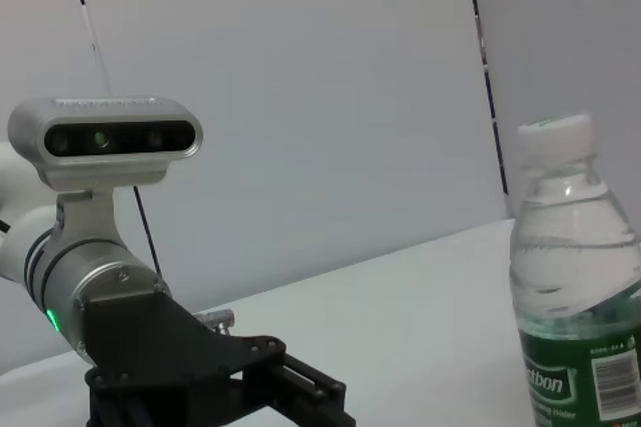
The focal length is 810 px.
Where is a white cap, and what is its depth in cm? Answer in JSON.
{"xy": [556, 141], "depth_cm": 35.8}
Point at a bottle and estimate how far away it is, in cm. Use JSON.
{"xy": [580, 292], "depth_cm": 36.5}
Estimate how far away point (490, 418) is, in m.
0.491
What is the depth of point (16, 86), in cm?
80.0
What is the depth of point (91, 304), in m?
0.392
